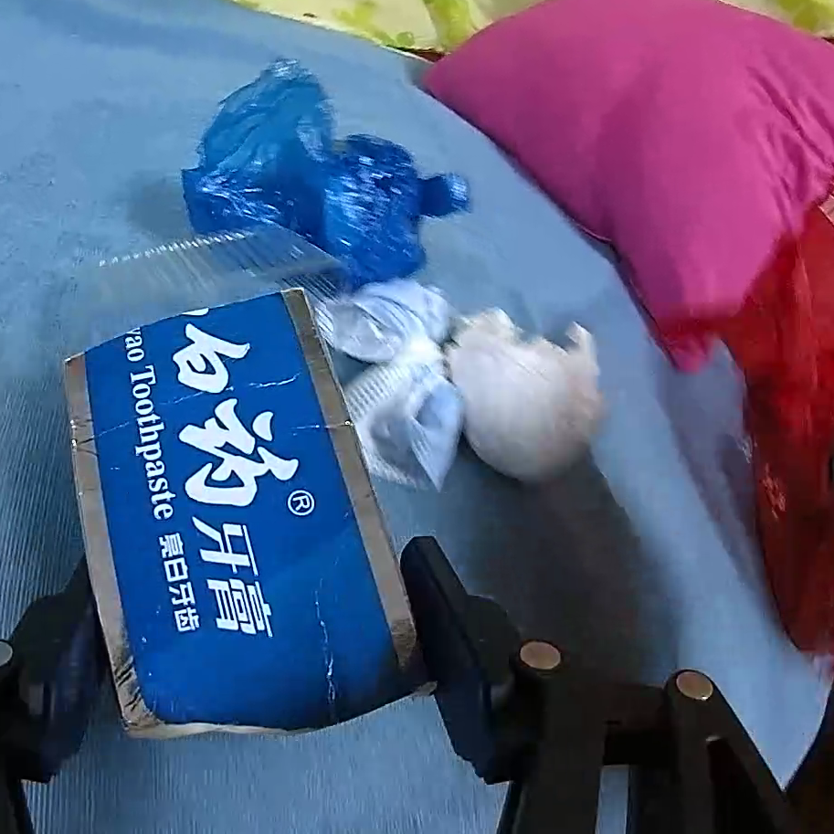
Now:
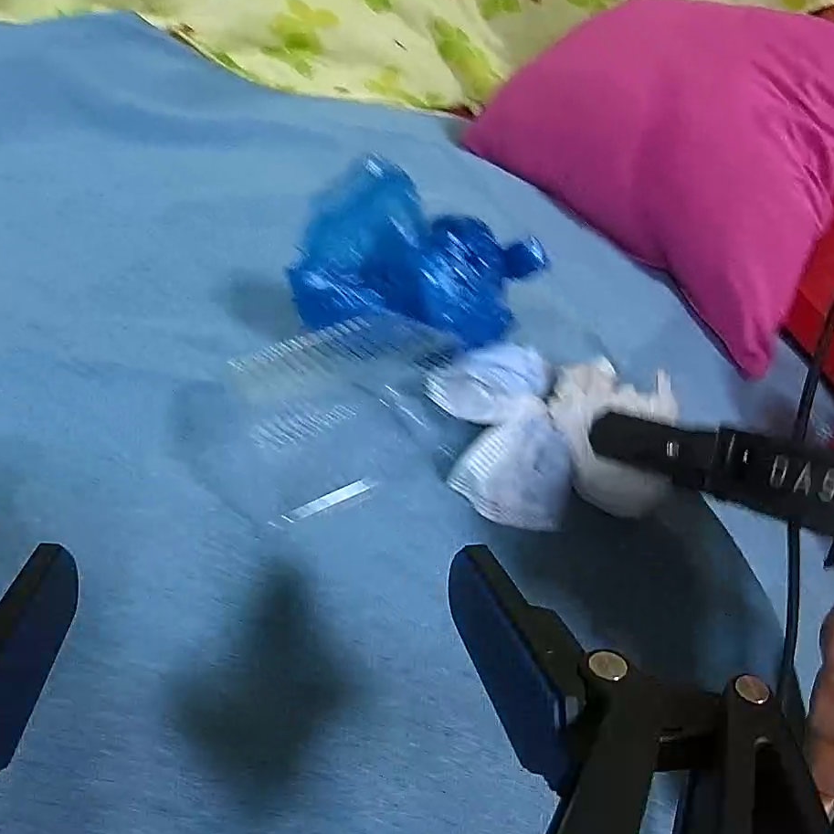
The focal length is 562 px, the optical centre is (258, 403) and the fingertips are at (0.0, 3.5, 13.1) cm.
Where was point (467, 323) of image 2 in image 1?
[366, 252]
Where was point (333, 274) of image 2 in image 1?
[229, 182]
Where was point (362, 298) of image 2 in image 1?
[255, 210]
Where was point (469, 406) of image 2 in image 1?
[354, 340]
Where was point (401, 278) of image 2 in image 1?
[302, 194]
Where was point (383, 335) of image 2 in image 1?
[265, 251]
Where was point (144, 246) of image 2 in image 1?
[57, 140]
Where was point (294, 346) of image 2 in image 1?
[173, 252]
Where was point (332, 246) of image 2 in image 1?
[232, 151]
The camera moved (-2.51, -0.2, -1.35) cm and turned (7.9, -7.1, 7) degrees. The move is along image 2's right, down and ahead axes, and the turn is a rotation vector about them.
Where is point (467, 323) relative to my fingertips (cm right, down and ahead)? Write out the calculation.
In image 1: (366, 252)
Lens distortion: too large to triangulate
Estimated depth ≈ 22.3 cm
Right of the camera ≈ 8.8 cm
Down from the camera ≈ -3.3 cm
From the fingertips = (right, down, depth) - fingertips = (8.8, -3.3, 22.3) - (0.0, 3.5, 13.1) = (8.8, -6.8, 9.2) cm
Is that point where the fingertips would close? no
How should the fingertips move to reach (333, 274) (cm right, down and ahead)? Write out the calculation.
In image 1: (229, 182)
Lens distortion: too large to triangulate
Estimated depth ≈ 22.6 cm
Right of the camera = (x - centre x) · depth / focal length = (333 - 258) · 22.6 / 562 = 3.0 cm
Down from the camera = (y - centre y) · depth / focal length = (274 - 403) · 22.6 / 562 = -5.2 cm
From the fingertips = (right, down, depth) - fingertips = (3.0, -5.2, 22.6) - (0.0, 3.5, 13.1) = (3.0, -8.7, 9.5) cm
Is that point where the fingertips would close? no
